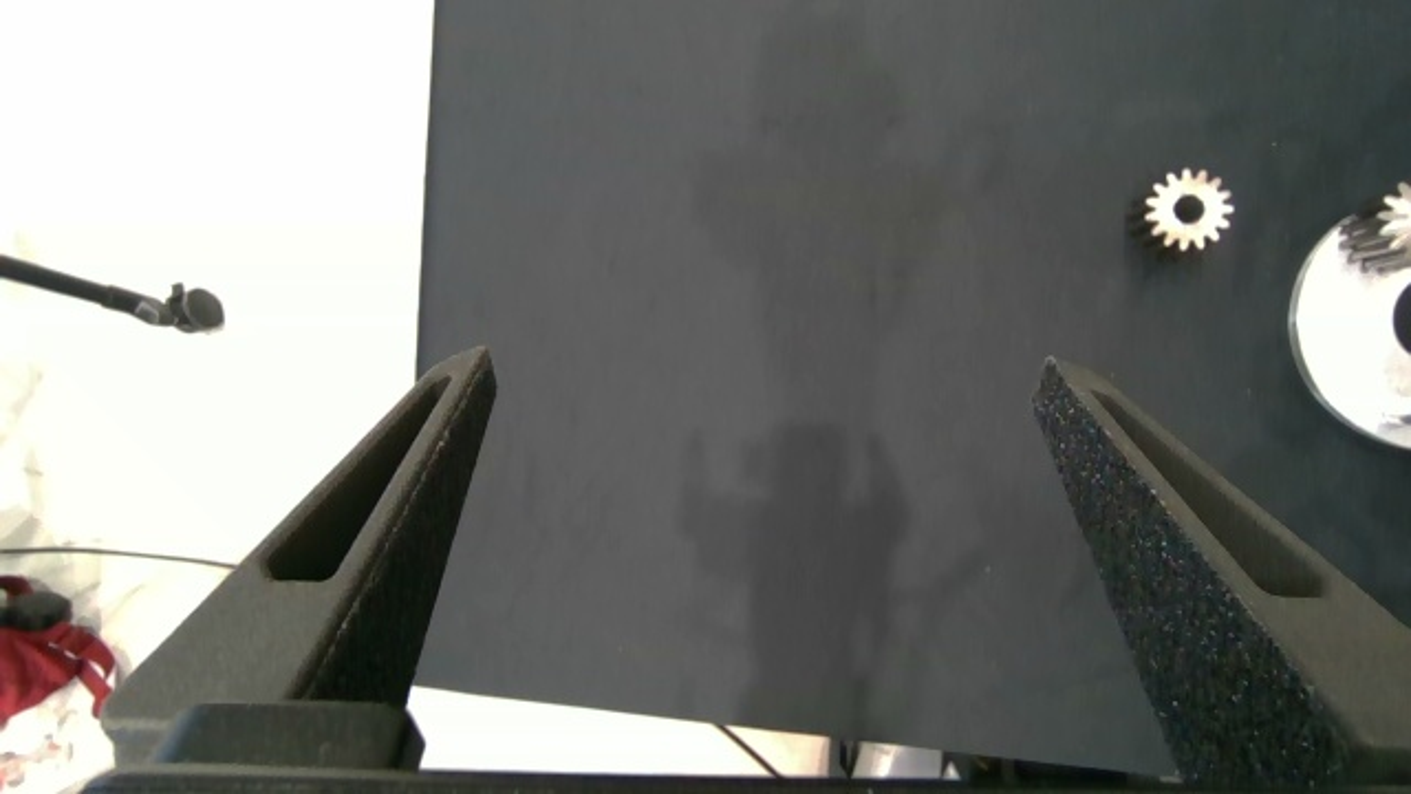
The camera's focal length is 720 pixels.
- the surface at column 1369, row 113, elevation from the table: 0.0 centimeters
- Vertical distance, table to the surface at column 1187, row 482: 32.2 centimeters
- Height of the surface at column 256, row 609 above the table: 36.2 centimeters
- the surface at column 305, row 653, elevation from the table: 36.5 centimeters
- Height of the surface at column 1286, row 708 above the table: 35.0 centimeters
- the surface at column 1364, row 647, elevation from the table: 34.8 centimeters
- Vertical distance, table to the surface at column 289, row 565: 35.5 centimeters
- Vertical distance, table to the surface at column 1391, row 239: 3.2 centimeters
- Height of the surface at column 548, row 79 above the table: 0.0 centimeters
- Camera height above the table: 42.7 centimeters
